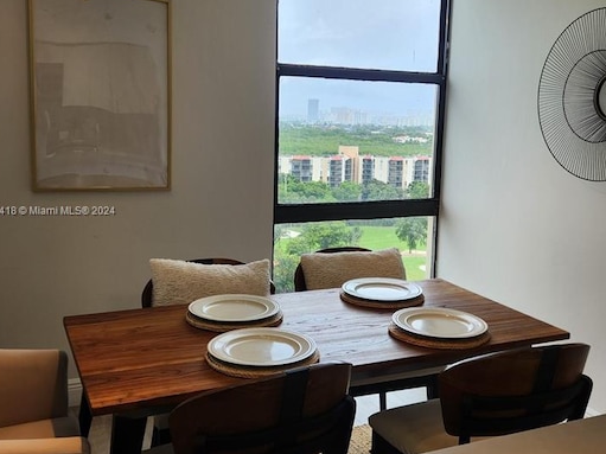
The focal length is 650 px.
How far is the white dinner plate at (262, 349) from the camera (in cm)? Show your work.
Edge pixels: (206, 348), (317, 348)
True size ~ 32.8 cm
Size in the image = 317 - 206 = 111 px
Distance = focal length * true size / size in the image = 650 * 32.8 / 111 = 192.1 cm
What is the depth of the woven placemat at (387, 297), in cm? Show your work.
Edge pixels: (339, 295), (423, 295)
True size ~ 31.4 cm
Size in the image = 423 - 339 = 84 px
Distance = focal length * true size / size in the image = 650 * 31.4 / 84 = 243.0 cm
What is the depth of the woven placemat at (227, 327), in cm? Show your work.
Edge pixels: (186, 322), (282, 321)
True size ~ 31.7 cm
Size in the image = sqrt((282 - 186)**2 + (322 - 321)**2) = 96 px
Distance = focal length * true size / size in the image = 650 * 31.7 / 96 = 214.6 cm
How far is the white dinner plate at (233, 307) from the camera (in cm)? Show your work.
Edge pixels: (187, 310), (279, 310)
True size ~ 32.2 cm
Size in the image = 279 - 187 = 92 px
Distance = focal length * true size / size in the image = 650 * 32.2 / 92 = 227.5 cm
